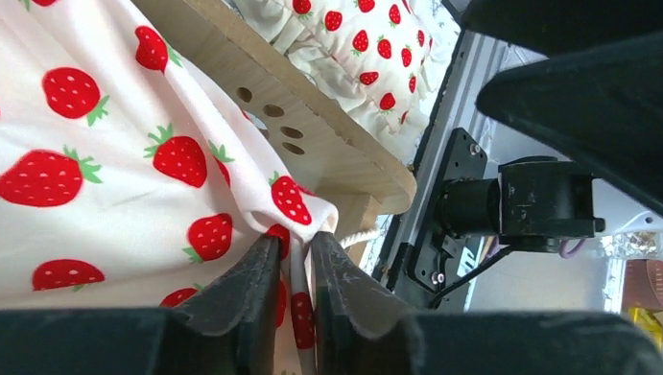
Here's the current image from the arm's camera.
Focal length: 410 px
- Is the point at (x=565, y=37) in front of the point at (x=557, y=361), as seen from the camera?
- no
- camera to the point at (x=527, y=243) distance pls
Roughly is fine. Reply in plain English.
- Around 39 centimeters.
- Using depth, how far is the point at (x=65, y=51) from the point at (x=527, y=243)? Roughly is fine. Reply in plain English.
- Just about 39 centimeters.
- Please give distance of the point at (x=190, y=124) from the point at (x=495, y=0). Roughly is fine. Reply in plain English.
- It's about 12 centimeters.
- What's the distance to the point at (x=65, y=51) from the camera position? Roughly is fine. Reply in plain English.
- Estimated at 13 centimeters.
